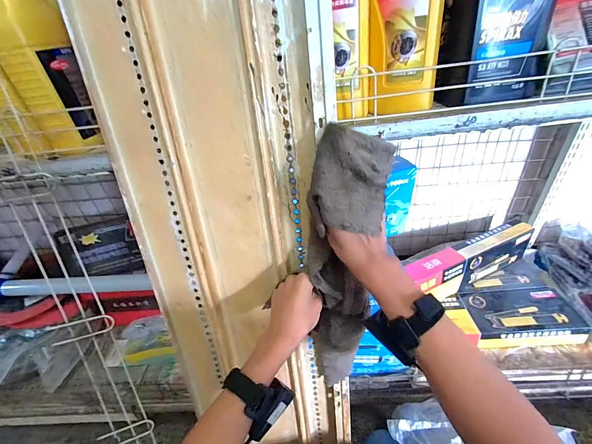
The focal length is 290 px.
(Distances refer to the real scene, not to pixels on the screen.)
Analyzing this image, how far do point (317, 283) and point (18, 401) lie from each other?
1028mm

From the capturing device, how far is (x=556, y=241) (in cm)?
98.8

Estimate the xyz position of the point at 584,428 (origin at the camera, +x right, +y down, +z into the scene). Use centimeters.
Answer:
(81.8, 58.5, 80.6)

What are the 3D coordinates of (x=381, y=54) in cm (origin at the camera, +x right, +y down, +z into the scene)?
(11.6, -22.7, 39.5)

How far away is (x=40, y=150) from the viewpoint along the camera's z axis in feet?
1.44

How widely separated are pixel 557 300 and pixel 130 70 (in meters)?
1.11

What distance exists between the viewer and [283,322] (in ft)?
1.28

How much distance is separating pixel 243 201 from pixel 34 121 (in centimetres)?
33.0

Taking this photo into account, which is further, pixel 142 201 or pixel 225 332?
pixel 225 332

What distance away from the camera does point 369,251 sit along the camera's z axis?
351mm

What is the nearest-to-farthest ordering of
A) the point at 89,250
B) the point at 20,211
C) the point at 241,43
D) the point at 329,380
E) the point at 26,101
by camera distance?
the point at 241,43
the point at 26,101
the point at 329,380
the point at 89,250
the point at 20,211

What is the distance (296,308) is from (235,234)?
0.514 ft

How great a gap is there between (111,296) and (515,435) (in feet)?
3.14

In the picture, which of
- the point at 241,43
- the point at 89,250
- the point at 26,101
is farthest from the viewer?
the point at 89,250

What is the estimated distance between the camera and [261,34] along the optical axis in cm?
35.8

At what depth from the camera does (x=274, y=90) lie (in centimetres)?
38.3

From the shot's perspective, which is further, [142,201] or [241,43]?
[142,201]

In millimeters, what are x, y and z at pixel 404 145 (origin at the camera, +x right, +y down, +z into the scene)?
(312, -217, 834)

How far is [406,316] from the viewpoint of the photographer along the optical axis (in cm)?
31.4

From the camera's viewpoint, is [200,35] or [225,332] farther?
[225,332]

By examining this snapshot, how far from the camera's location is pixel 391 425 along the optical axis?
0.60 m

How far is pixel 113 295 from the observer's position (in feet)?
2.83

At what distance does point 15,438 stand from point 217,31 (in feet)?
4.57
